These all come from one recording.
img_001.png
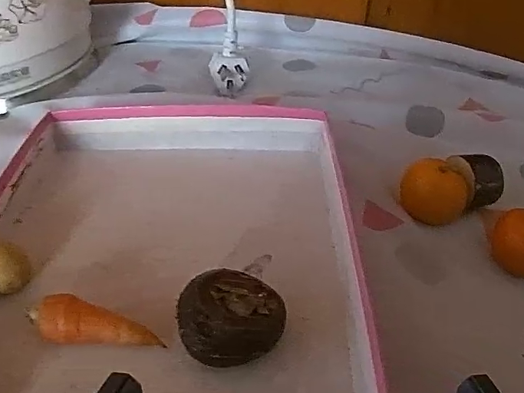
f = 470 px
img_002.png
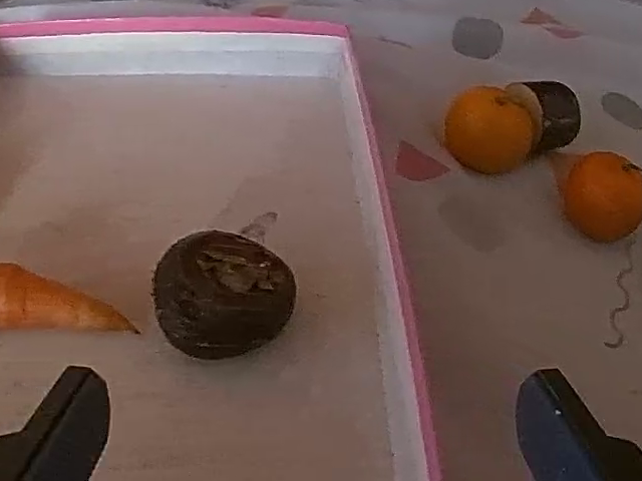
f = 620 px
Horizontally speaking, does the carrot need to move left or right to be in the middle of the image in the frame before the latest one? Right.
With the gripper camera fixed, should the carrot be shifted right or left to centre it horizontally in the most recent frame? Right.
